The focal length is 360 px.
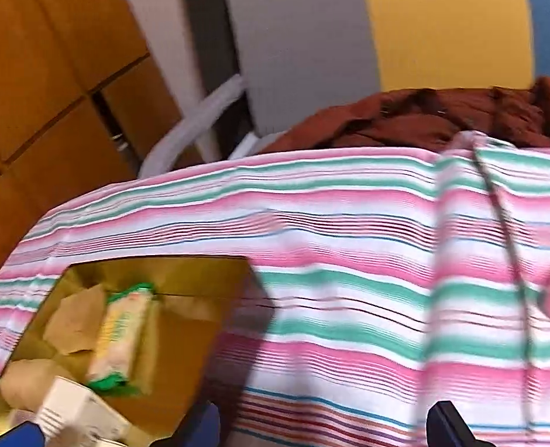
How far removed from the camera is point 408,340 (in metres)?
0.22

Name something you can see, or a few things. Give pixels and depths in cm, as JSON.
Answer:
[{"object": "striped tablecloth", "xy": [353, 274], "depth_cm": 26.4}, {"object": "chair", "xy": [440, 10], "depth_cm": 66.1}]

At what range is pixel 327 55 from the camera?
840 millimetres

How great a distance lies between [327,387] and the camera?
0.20 meters

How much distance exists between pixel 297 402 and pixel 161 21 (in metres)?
1.43

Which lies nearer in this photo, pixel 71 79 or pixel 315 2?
pixel 315 2

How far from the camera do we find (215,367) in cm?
19.6

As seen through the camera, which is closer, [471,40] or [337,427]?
[337,427]

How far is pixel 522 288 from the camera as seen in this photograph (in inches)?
8.01

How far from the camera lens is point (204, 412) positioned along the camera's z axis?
3.82 inches

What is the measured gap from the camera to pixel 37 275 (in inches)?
20.23

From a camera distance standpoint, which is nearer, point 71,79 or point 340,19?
point 340,19

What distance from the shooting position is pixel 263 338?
0.25m

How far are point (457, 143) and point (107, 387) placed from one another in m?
0.45

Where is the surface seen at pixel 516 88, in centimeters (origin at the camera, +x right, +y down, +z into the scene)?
(53.6, -35.6, 66.7)

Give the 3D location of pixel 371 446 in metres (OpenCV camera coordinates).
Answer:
(0.053, 0.124, 0.169)

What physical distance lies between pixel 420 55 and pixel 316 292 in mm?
729

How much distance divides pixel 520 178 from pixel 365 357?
0.791 feet
